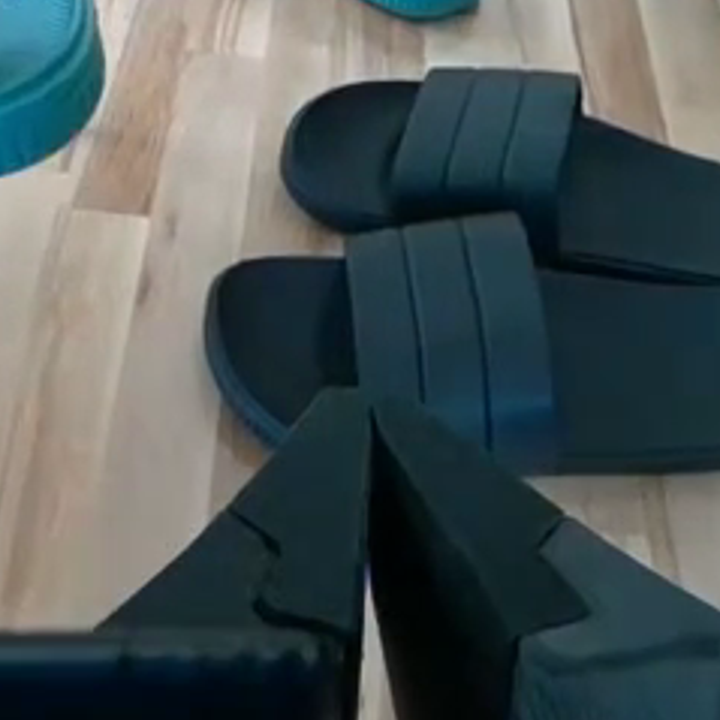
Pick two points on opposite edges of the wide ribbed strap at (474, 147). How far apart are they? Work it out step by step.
Real size ≈ 7.2 cm
Edge pixels: (404, 135), (561, 162)
Apparent size = √((561 − 404)² + (162 − 135)²) = 159 px
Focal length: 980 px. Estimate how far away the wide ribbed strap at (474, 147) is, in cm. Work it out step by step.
Depth = focal length × real size / apparent size = 980 × 7.2 / 159 = 44.4 cm
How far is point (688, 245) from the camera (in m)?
0.44
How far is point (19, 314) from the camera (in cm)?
41.5
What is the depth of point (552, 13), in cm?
56.9
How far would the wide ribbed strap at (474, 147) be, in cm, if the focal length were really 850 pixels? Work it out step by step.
Depth = focal length × real size / apparent size = 850 × 7.2 / 159 = 38.5 cm
